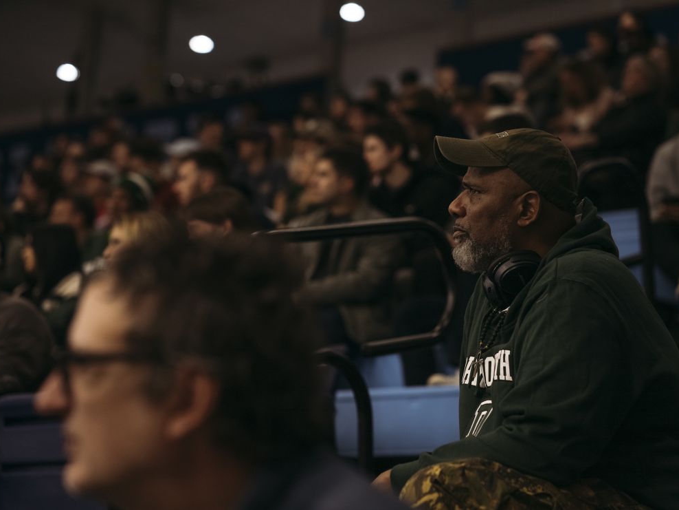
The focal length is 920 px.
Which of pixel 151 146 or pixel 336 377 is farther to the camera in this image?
pixel 151 146

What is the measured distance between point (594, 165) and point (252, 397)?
9.84ft

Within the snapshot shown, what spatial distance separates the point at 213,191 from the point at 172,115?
1013cm

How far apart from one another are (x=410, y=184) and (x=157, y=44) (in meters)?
11.8

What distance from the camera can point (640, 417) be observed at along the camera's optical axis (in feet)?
5.98

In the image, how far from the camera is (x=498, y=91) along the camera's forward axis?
25.1 ft

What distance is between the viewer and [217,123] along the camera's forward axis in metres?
9.49

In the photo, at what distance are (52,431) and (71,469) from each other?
2.48m

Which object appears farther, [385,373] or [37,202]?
[37,202]

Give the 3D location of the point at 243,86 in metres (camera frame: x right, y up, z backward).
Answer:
(-1.78, 3.12, -17.12)

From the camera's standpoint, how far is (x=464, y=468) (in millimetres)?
1734

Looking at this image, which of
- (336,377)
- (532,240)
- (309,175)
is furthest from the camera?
(309,175)

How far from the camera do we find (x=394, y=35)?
58.0 feet

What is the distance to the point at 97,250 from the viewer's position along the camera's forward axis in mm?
5645

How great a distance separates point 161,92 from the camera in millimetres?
15620

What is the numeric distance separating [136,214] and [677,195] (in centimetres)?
259

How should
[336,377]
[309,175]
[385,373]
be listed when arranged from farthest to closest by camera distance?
[309,175] > [385,373] > [336,377]

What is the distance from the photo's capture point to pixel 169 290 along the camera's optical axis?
105 cm

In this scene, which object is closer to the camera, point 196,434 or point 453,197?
point 196,434

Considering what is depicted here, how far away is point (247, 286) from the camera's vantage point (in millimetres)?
1055

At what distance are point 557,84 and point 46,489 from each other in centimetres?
556

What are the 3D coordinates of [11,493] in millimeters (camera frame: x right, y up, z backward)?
(-1203, -874, -3395)

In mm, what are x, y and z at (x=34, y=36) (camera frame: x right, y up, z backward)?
(-6292, 4488, -19071)
